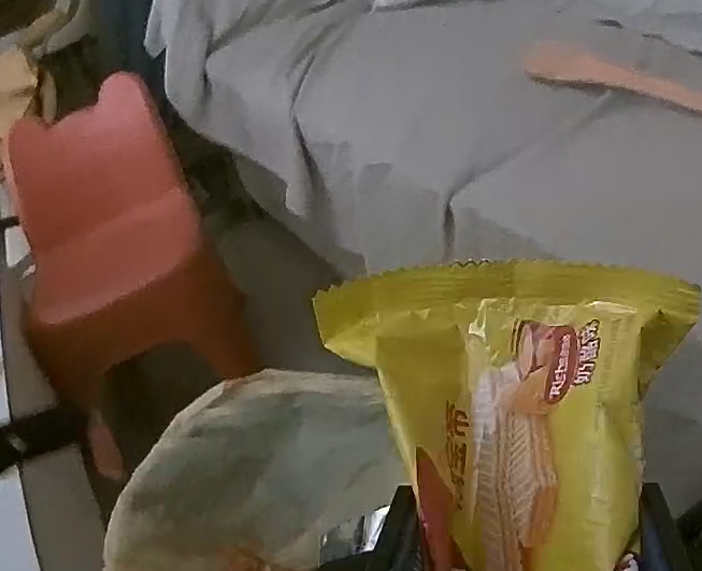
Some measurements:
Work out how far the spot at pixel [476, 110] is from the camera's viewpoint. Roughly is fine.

~35 inches

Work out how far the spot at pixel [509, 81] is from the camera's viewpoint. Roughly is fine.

~37 inches

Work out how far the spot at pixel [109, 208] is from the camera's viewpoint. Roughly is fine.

~47 inches

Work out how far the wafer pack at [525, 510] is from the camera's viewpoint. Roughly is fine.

~4 inches

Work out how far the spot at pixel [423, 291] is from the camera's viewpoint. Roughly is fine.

~5 inches

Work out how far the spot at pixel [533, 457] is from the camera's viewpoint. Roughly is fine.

~4 inches

